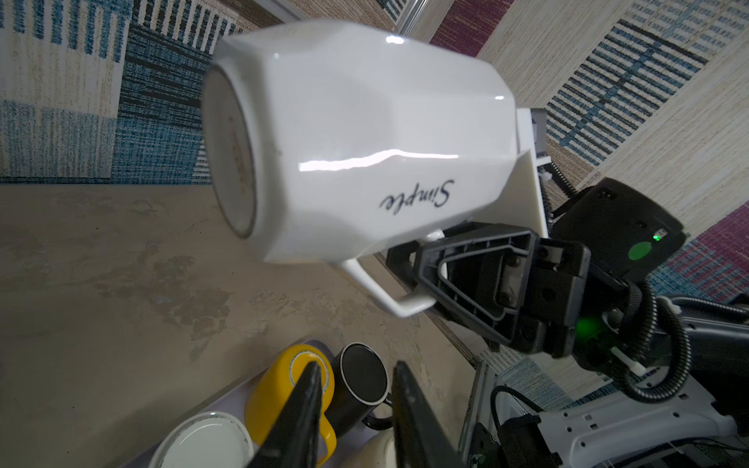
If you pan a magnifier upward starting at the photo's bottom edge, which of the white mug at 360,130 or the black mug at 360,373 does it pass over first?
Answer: the black mug
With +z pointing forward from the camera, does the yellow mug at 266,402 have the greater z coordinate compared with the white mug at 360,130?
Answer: yes
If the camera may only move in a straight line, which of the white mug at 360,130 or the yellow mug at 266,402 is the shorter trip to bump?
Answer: the white mug
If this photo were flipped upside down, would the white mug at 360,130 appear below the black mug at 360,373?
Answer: yes
